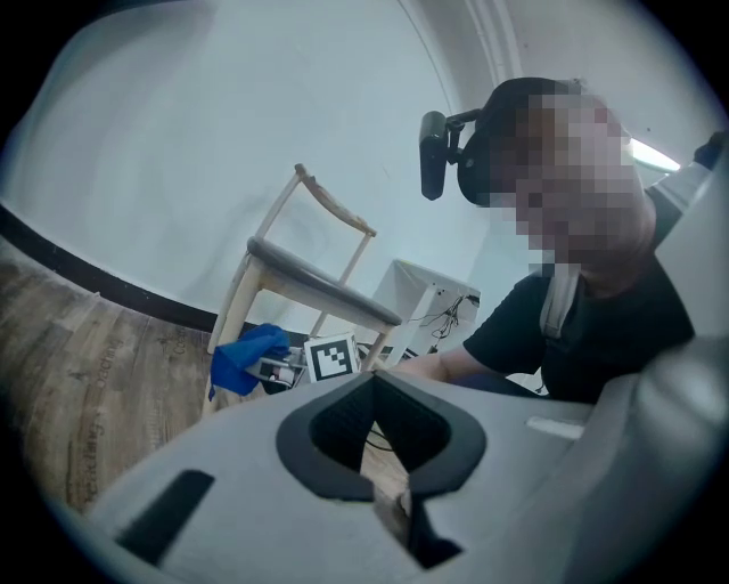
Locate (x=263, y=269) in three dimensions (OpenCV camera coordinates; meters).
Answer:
(-0.153, -0.029, 0.222)

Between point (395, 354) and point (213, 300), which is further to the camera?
point (395, 354)

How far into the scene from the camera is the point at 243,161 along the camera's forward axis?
0.415m

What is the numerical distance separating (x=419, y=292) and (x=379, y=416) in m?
1.547

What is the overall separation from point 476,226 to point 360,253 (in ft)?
7.429

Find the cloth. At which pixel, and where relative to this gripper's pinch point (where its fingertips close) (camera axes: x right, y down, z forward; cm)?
(246,356), offset (-18.5, 4.1, 9.5)

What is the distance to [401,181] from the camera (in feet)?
3.215

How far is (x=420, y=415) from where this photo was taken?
0.219 feet

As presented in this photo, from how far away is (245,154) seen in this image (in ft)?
1.340

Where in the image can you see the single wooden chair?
(309, 278)

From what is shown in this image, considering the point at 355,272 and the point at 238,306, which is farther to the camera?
the point at 355,272

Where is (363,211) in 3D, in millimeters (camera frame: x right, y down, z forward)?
(-37, -423, 874)

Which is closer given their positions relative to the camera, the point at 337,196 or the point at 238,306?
the point at 238,306

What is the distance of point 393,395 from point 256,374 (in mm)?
223

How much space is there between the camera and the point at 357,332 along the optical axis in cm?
123.8

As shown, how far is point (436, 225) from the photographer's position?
150.4cm

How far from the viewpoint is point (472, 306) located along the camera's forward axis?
124.2 cm

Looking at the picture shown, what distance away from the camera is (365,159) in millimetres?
742

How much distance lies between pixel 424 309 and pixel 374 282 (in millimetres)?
382
